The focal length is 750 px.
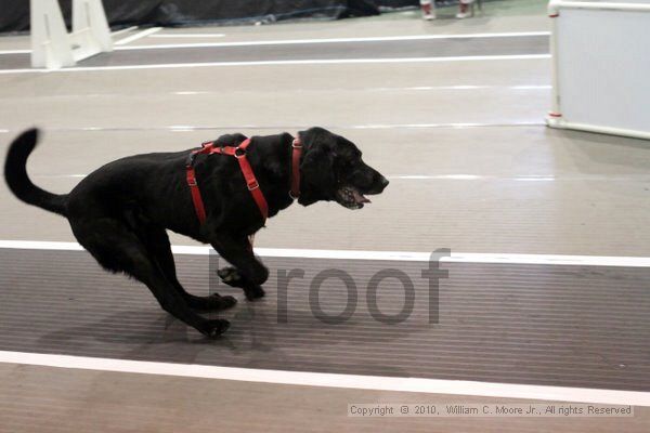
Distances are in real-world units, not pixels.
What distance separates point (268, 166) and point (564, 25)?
10.5ft

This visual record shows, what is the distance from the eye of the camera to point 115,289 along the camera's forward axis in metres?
3.57

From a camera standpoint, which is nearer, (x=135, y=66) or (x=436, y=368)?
(x=436, y=368)

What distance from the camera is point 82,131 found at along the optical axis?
625 cm

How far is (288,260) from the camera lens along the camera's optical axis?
12.2 feet

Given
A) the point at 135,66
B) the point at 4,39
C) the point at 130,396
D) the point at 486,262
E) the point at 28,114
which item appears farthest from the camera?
the point at 4,39

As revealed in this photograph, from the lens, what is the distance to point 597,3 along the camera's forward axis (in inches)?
195

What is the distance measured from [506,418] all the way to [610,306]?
91 cm

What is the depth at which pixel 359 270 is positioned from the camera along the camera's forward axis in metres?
3.55

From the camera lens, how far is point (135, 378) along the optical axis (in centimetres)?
283

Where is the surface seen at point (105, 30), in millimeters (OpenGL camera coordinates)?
(-2680, 2269, -9219)

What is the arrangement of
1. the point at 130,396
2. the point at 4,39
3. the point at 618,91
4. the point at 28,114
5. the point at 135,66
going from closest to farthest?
the point at 130,396 → the point at 618,91 → the point at 28,114 → the point at 135,66 → the point at 4,39

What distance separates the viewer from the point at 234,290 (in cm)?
347

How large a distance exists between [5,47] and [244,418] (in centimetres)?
923

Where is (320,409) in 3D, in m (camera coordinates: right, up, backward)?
(-0.02, -0.65, -2.54)

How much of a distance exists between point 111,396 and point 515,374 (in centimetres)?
145

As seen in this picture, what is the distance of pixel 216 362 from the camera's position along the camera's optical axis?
2914 mm

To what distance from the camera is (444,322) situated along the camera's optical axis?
3053 mm

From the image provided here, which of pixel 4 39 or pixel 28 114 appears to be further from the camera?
pixel 4 39

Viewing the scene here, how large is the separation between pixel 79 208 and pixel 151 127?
3304mm

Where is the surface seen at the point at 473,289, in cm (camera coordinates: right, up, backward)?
(65, -32, -329)

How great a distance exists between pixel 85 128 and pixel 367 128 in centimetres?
241

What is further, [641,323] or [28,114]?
[28,114]
